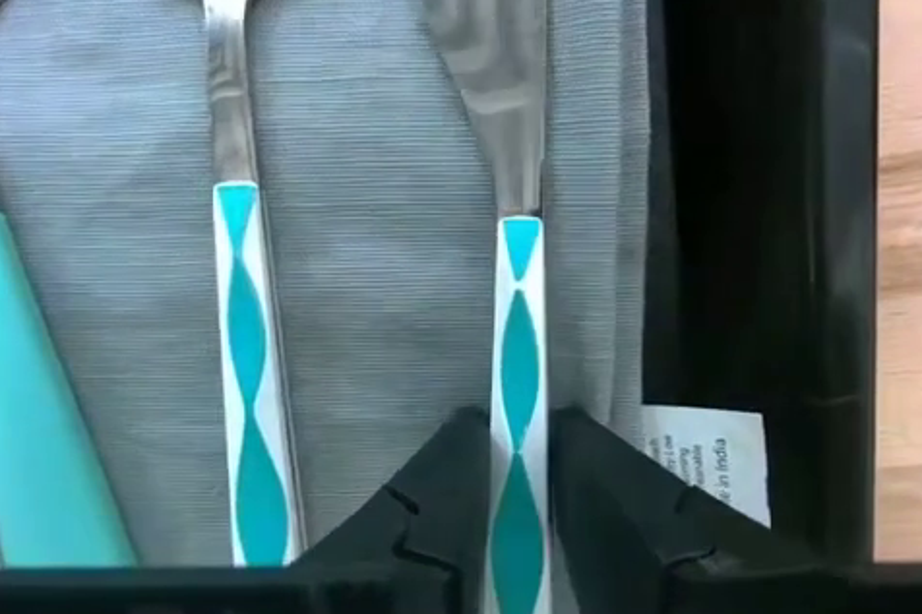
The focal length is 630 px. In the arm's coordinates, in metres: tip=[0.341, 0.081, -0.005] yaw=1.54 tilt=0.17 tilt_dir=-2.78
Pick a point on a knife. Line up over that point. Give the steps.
Knife: pixel (516, 378)
Spot straight below the gripper: (532, 445)
Error right in the image ≈ -0.003 m
Error up in the image ≈ 0.013 m
Image right, in the arm's axes = (cos(yaw), sin(yaw)) = (cos(1.54), sin(1.54)) = (0.031, 1.000)
Image up, in the arm's axes = (-sin(yaw), cos(yaw)) = (-1.000, 0.031)
Move = error right · image right + error up · image up = -0.003 · (0.031, 1.000) + 0.013 · (-1.000, 0.031) = (-0.013, -0.003) m
New position = tip + move = (0.341, 0.081) + (-0.013, -0.003) = (0.328, 0.078) m
Distance to move = √((-0.013)² + (-0.003)²) = 0.013 m
Lined up to begin with (within 0.02 m)? 0.013 < 0.02, so yes
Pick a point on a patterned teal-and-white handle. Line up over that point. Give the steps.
Patterned teal-and-white handle: pixel (248, 357)
Spot straight below the gripper: (532, 445)
Error right in the image ≈ -0.048 m
Error up in the image ≈ 0.015 m
Image right, in the arm's axes = (cos(yaw), sin(yaw)) = (cos(1.54), sin(1.54)) = (0.031, 1.000)
Image up, in the arm's axes = (-sin(yaw), cos(yaw)) = (-1.000, 0.031)
Move = error right · image right + error up · image up = -0.048 · (0.031, 1.000) + 0.015 · (-1.000, 0.031) = (-0.016, -0.048) m
New position = tip + move = (0.341, 0.081) + (-0.016, -0.048) = (0.325, 0.033) m
Distance to move = √((-0.016)² + (-0.048)²) = 0.051 m
Lined up to begin with (within 0.02 m)? 0.051 ≥ 0.02, so no
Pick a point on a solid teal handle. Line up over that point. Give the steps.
Solid teal handle: pixel (2, 357)
Spot straight below the gripper: (532, 445)
Error right in the image ≈ -0.091 m
Error up in the image ≈ 0.014 m
Image right, in the arm's axes = (cos(yaw), sin(yaw)) = (cos(1.54), sin(1.54)) = (0.031, 1.000)
Image up, in the arm's axes = (-sin(yaw), cos(yaw)) = (-1.000, 0.031)
Move = error right · image right + error up · image up = -0.091 · (0.031, 1.000) + 0.014 · (-1.000, 0.031) = (-0.017, -0.091) m
New position = tip + move = (0.341, 0.081) + (-0.017, -0.091) = (0.324, -0.010) m
Distance to move = √((-0.017)² + (-0.091)²) = 0.093 m
Lined up to begin with (within 0.02 m)? 0.093 ≥ 0.02, so no
